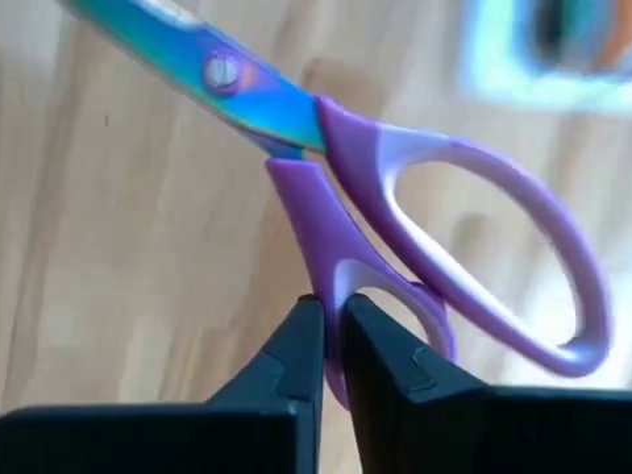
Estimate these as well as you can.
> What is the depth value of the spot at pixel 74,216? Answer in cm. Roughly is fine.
about 15 centimeters
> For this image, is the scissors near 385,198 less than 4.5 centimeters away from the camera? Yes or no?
no
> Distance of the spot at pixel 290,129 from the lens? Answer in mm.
about 99 millimeters
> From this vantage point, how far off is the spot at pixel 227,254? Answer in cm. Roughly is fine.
about 17 centimeters
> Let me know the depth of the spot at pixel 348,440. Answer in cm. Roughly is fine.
about 21 centimeters
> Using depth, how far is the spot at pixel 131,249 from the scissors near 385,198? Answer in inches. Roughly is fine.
about 4 inches
